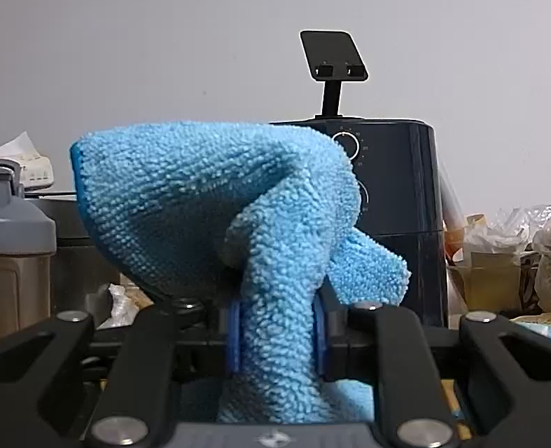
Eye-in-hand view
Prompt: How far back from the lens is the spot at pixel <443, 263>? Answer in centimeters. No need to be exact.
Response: 59 centimeters, roughly.

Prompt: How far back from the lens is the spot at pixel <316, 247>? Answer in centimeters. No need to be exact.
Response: 11 centimeters, roughly.

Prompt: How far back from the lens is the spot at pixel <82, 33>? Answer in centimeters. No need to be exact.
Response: 101 centimeters, roughly.

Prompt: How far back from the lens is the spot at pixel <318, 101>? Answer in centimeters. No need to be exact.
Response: 100 centimeters, roughly.

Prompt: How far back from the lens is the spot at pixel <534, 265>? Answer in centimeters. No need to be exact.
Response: 64 centimeters, roughly.

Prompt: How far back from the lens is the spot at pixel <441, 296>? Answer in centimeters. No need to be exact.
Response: 59 centimeters, roughly.

